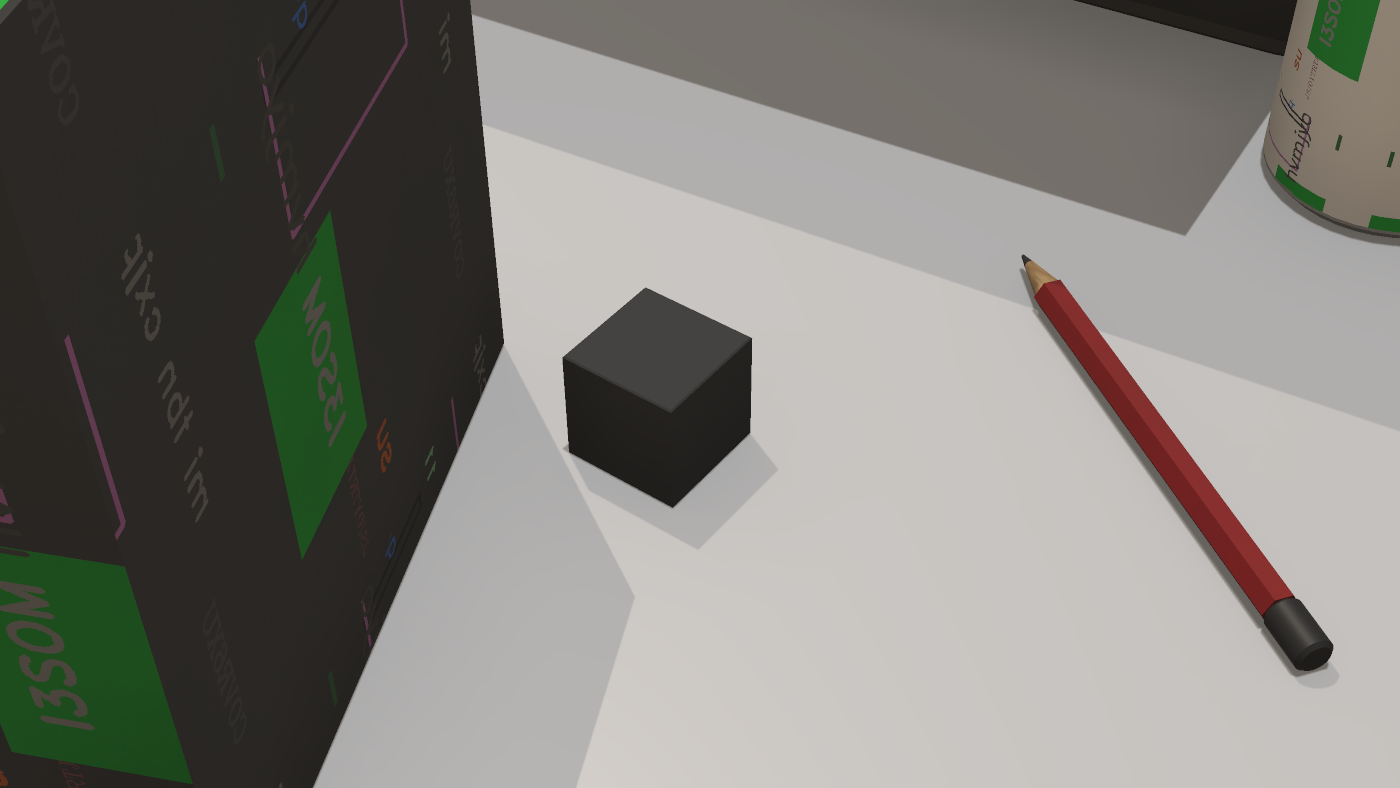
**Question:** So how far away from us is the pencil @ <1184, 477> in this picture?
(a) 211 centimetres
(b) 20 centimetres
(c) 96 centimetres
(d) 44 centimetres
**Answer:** (d)

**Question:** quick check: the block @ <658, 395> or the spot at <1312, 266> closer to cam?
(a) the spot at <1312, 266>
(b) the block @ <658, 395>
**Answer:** (b)

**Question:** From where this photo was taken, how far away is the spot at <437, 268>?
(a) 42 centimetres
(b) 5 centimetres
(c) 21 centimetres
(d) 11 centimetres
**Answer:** (a)

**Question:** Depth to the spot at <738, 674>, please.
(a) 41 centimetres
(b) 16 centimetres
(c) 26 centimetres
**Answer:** (a)

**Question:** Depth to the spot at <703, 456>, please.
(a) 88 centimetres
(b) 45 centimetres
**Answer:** (b)

